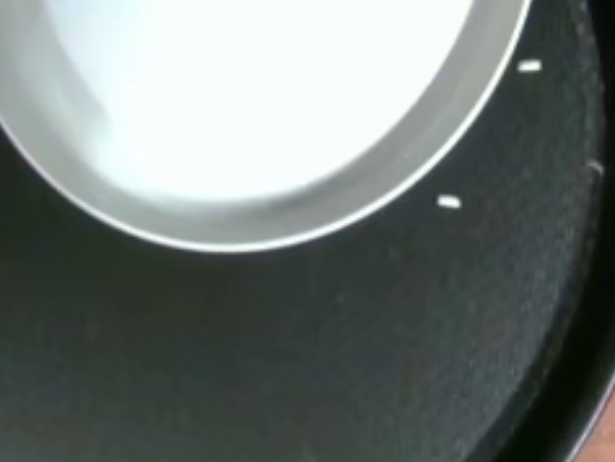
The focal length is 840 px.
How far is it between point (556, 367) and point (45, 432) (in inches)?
7.19

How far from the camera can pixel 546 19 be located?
0.856 feet

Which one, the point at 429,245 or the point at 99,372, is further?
the point at 99,372

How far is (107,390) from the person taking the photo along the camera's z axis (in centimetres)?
29.9

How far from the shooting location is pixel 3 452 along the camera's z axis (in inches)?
12.20

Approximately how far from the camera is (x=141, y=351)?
29.6 cm

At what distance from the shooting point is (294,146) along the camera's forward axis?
0.912ft

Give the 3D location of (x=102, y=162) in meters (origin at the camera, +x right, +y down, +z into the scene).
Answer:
(-0.070, -0.023, 0.288)

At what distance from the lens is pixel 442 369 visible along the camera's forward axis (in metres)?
0.272

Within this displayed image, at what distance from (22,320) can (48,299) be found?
0.53 inches

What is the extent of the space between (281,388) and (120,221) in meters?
0.078

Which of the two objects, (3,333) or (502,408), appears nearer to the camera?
(502,408)

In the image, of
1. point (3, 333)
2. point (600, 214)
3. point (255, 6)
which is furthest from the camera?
point (3, 333)

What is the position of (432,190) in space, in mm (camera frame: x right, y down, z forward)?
(40, -13, 271)

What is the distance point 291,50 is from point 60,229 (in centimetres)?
10.4

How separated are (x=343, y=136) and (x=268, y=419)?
9.9 centimetres

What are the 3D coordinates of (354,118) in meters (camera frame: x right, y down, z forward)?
(0.015, -0.036, 0.273)

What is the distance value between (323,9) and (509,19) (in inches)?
2.32

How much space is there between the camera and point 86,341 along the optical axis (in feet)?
0.985

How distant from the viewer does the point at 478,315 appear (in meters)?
0.269

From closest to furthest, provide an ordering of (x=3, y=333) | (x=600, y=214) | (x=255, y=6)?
(x=600, y=214) → (x=255, y=6) → (x=3, y=333)

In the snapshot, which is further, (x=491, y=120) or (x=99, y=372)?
(x=99, y=372)

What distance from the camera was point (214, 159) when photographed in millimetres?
284
